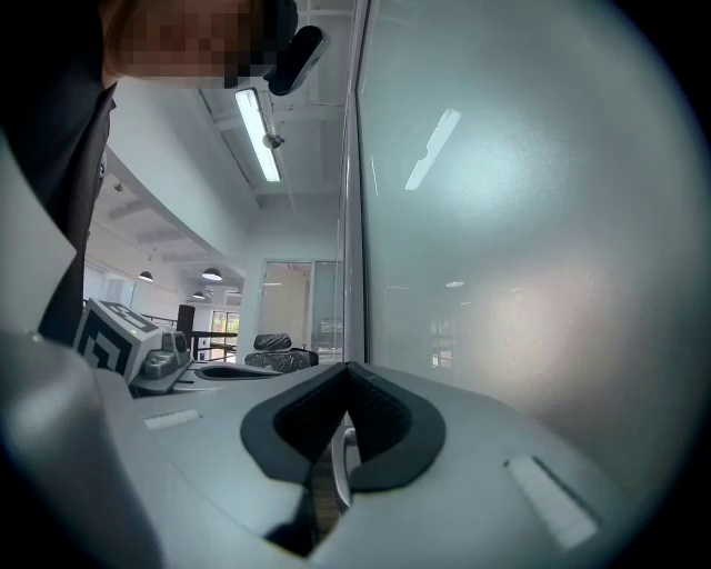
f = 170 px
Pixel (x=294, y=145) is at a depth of 2.17 meters.
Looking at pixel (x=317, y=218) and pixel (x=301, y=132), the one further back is pixel (x=317, y=218).
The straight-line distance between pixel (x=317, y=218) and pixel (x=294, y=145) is 1.53 meters.
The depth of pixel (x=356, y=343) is 0.28 meters.
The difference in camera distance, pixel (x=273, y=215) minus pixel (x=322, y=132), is 1.30 meters.
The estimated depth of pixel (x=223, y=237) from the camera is 2.31 meters.
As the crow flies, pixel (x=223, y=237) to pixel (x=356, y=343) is 3.05 meters.
